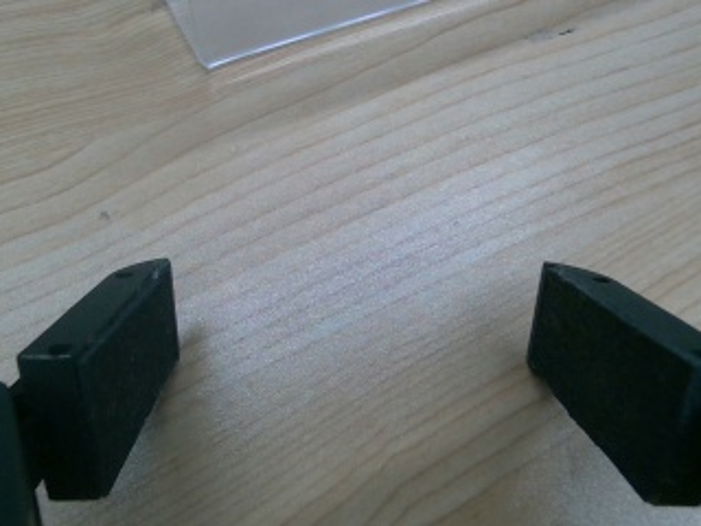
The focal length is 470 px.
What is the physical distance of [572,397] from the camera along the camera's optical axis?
82 millimetres

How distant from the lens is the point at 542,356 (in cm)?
9.4

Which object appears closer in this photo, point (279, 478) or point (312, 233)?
point (279, 478)

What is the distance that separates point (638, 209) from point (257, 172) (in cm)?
10.0

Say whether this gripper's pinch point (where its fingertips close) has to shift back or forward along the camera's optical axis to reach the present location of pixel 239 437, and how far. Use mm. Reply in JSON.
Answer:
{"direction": "back", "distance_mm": 19}

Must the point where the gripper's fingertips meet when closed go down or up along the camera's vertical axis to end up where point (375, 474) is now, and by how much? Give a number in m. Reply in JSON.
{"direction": "down", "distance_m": 0.035}

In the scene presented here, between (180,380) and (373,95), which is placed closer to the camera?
(180,380)

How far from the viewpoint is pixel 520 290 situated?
114 mm

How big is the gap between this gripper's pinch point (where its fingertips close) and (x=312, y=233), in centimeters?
1.7

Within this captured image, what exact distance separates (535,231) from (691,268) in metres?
0.04

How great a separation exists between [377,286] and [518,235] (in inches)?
1.53

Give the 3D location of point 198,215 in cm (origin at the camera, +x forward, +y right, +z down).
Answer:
(11.7, -3.9, -1.2)

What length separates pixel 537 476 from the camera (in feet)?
0.31

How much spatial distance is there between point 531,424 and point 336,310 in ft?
0.15

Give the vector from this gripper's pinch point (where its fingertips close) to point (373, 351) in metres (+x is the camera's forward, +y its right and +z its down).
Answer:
(-0.008, 0.005, 0.013)

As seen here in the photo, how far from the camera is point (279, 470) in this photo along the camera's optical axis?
9.1 centimetres

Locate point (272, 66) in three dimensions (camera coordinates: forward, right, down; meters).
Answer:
(0.145, -0.024, -0.061)

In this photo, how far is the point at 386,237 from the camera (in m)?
0.12

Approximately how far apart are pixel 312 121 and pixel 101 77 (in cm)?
6.7

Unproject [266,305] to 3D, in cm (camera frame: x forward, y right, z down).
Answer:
(10.7, -1.9, 1.0)

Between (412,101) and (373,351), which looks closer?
(373,351)

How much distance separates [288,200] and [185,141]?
35mm

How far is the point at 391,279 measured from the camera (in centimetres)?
11.3

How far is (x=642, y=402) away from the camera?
6.8 centimetres

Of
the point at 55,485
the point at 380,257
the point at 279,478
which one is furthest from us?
the point at 380,257

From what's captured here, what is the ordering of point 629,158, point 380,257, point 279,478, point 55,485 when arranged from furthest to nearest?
point 629,158 → point 380,257 → point 279,478 → point 55,485

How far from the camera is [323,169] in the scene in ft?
0.42
